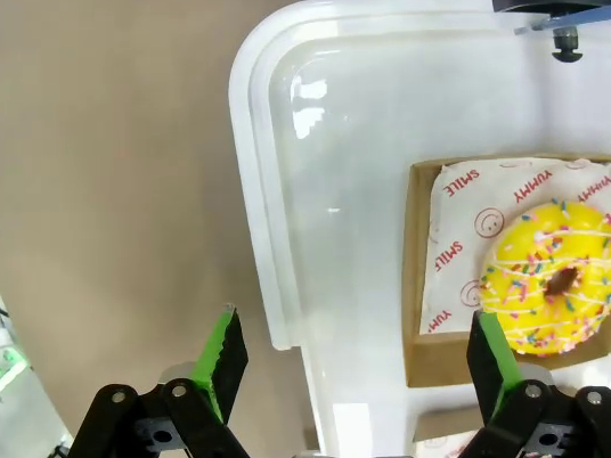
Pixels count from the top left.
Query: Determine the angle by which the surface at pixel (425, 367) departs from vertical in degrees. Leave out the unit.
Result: 16
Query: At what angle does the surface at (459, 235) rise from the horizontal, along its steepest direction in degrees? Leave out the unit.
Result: 2
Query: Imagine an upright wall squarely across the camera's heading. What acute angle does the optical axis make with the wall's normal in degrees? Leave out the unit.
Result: 69
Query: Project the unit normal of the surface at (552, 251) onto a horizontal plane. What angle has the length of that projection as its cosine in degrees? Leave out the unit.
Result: 84
